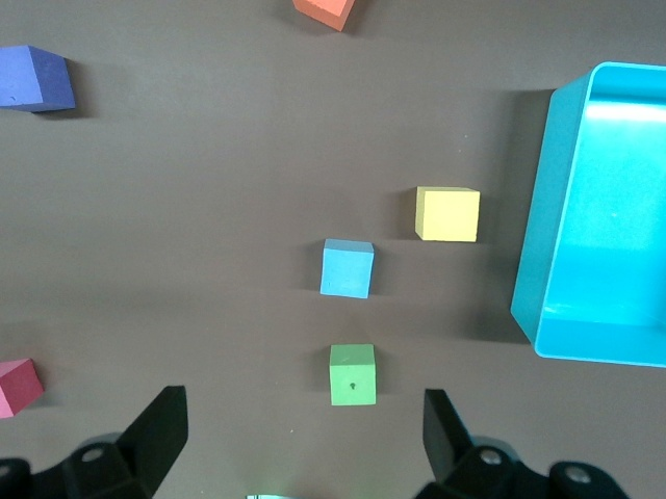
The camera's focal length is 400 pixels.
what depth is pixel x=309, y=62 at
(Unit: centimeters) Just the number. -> 49
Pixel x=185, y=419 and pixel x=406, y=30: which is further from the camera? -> pixel x=406, y=30
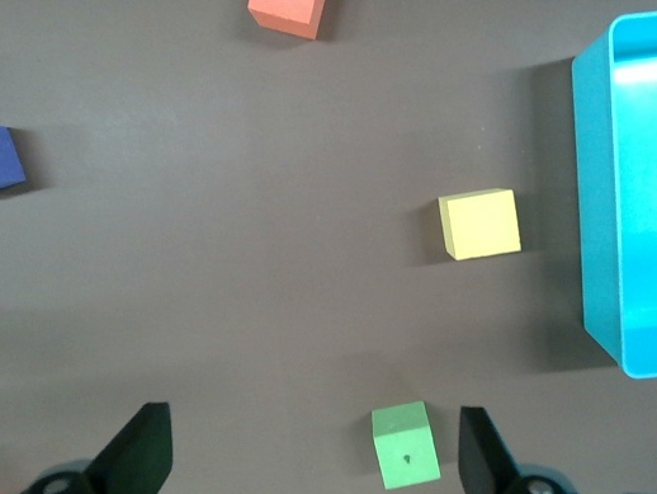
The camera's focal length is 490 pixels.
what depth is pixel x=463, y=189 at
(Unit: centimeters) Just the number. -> 52
